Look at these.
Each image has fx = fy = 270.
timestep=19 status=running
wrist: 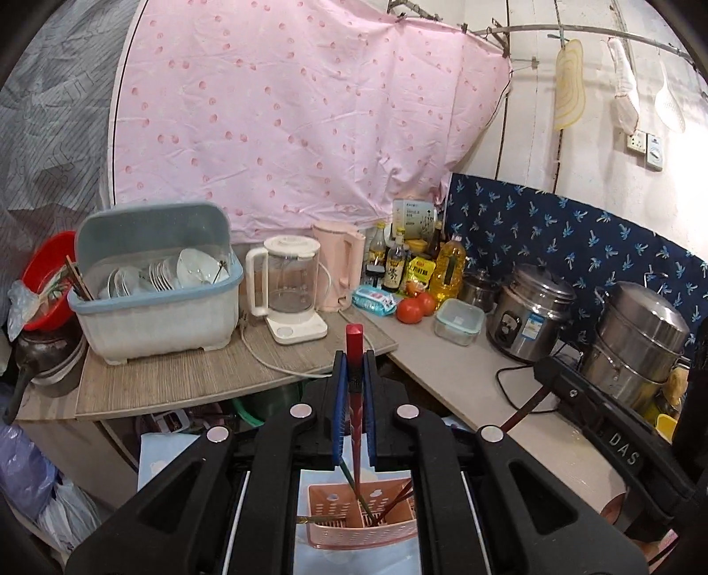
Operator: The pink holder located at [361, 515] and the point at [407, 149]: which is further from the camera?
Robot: point at [407, 149]
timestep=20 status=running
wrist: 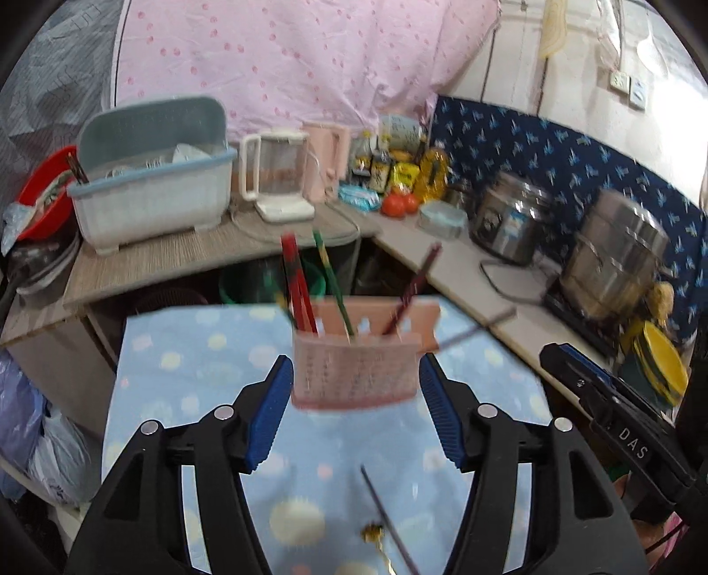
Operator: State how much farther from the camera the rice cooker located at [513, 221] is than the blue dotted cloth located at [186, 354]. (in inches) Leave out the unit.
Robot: 12.8
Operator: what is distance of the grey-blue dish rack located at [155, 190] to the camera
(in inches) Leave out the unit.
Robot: 16.1
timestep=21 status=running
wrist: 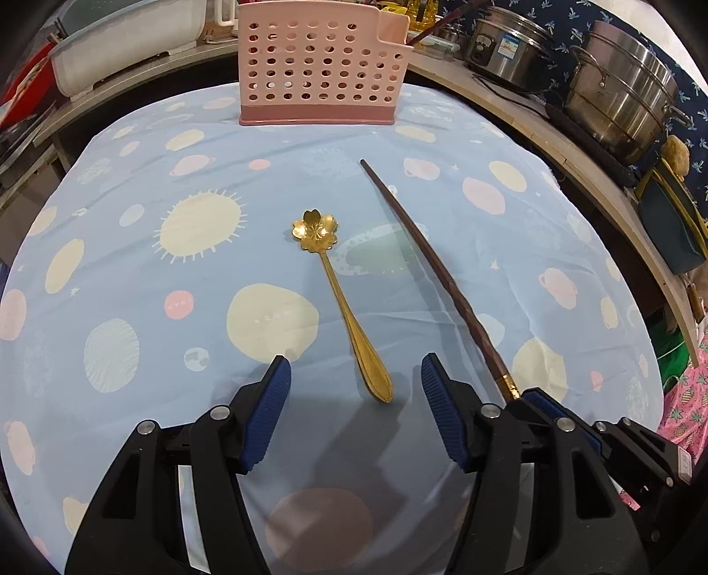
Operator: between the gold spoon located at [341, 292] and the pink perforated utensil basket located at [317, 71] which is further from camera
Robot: pink perforated utensil basket
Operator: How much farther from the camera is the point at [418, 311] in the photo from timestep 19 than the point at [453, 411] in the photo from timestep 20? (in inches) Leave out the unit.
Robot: 30.1
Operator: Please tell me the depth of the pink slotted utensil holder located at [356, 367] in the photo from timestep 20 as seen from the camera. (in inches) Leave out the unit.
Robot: 11.7
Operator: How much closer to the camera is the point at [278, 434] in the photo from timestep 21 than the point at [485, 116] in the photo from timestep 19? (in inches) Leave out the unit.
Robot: 32.2
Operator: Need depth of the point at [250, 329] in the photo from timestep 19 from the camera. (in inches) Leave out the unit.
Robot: 25.6
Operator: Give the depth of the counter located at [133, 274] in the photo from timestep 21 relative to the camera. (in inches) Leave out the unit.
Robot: 5.2
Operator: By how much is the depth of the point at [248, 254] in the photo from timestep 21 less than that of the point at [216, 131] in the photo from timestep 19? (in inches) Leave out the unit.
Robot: 15.5
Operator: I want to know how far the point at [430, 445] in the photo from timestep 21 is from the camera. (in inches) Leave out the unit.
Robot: 4.4
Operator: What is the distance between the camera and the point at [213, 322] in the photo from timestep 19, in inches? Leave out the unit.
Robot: 19.9
